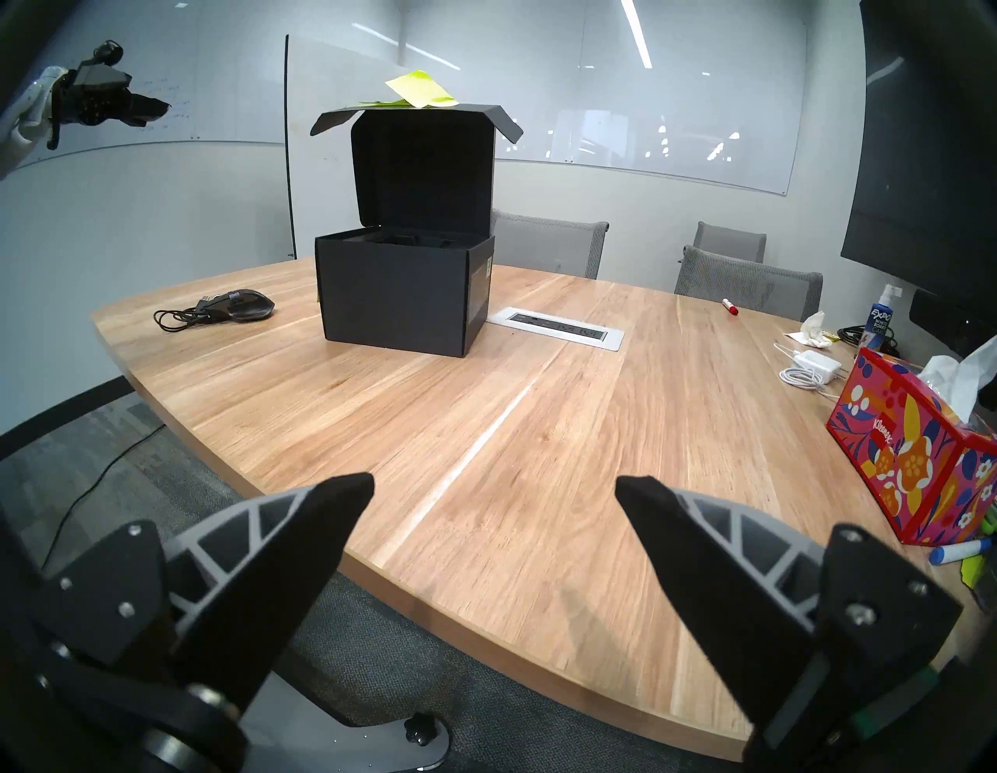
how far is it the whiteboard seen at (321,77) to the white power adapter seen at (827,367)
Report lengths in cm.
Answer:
The distance is about 274.0 centimetres.
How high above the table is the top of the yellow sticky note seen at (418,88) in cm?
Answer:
Its top is 37.6 centimetres up.
